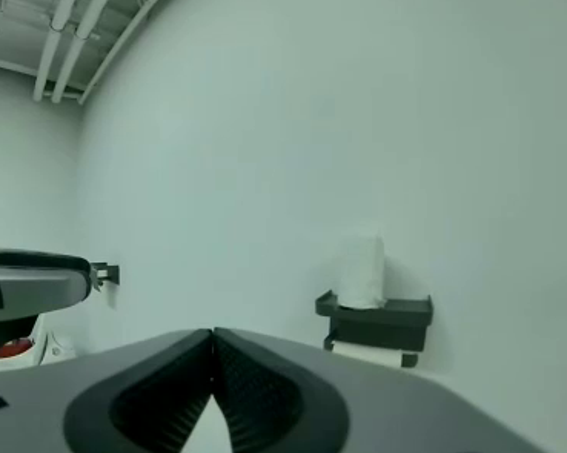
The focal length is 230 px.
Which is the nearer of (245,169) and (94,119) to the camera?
(245,169)

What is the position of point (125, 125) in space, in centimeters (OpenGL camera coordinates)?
(-77.2, 52.3, -91.7)

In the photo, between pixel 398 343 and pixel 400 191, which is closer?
pixel 398 343

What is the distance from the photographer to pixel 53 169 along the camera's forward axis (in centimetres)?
124.9

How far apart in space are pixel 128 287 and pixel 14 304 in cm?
91.9

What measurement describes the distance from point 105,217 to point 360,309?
123.1cm

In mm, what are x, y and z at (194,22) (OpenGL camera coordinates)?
(-298, 822, -684)

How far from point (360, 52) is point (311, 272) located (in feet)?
1.480

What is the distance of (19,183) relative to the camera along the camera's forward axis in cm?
101.0

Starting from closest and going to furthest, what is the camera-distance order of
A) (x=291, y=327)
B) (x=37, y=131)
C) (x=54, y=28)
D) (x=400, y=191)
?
(x=400, y=191), (x=291, y=327), (x=54, y=28), (x=37, y=131)

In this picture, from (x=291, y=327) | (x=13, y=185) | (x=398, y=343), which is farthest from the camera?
(x=13, y=185)

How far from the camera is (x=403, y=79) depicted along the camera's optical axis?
0.381m

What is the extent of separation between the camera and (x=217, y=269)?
57.8 cm

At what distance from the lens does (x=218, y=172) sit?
0.588 metres

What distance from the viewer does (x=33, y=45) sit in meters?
0.812

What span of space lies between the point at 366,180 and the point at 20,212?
7.124 ft

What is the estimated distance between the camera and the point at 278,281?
0.494 m

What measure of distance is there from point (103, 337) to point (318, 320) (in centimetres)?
121.3

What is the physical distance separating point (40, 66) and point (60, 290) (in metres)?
2.039

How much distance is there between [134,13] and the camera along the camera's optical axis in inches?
41.47

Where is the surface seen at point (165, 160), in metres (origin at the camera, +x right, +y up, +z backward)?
(-0.406, 0.236, -0.718)

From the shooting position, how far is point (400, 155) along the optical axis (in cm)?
39.0

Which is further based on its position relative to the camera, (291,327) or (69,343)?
(69,343)
